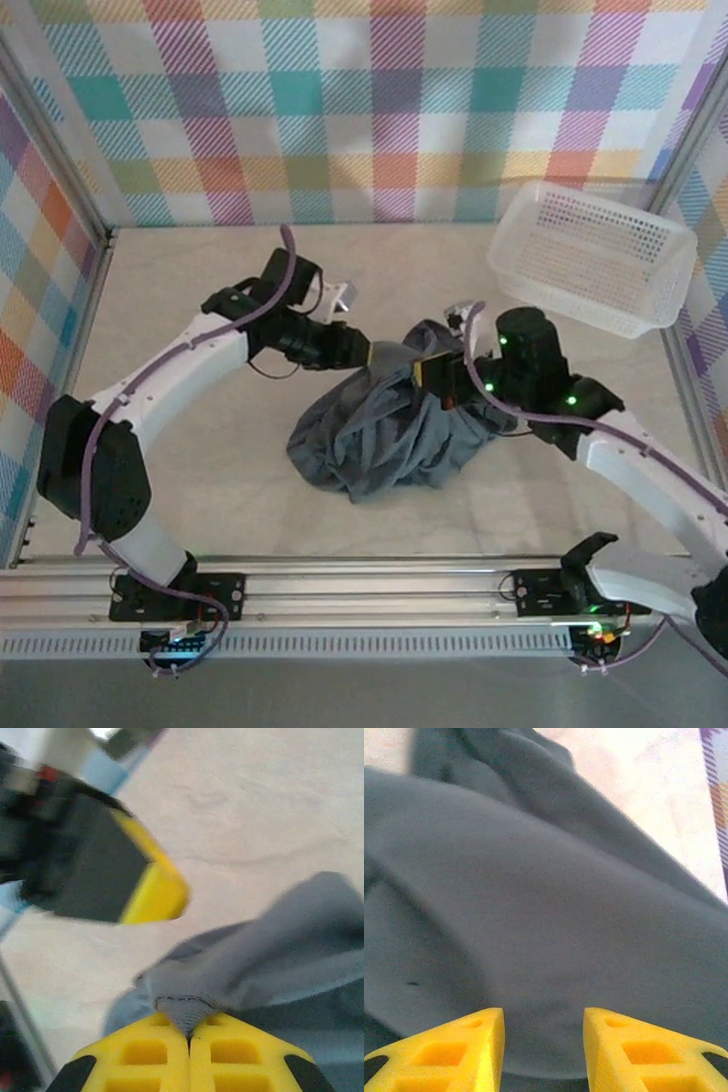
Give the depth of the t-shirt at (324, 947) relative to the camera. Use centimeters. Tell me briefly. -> Estimated at 26.5 centimeters.
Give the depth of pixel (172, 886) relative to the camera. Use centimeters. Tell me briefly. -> Estimated at 14.5 centimeters.
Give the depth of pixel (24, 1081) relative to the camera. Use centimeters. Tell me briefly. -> Estimated at 40.7 centimeters.
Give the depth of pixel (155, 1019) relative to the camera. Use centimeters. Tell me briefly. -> Estimated at 8.1 centimeters.
